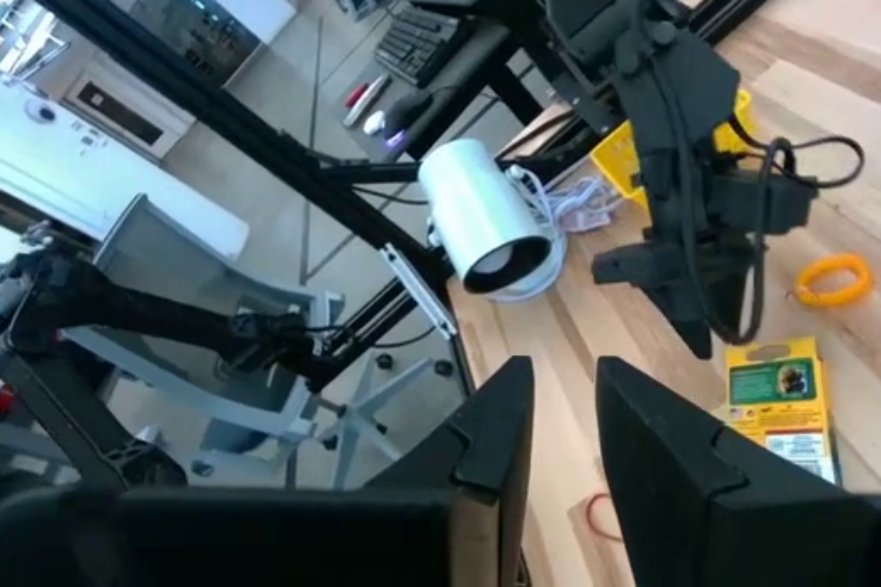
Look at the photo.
| the white cylinder at [495, 240] width (real) | 97 millimeters |
| length (the white cylinder at [495, 240]) | 171 millimeters |
| camera depth of the box at [778, 383] | 416 millimeters |
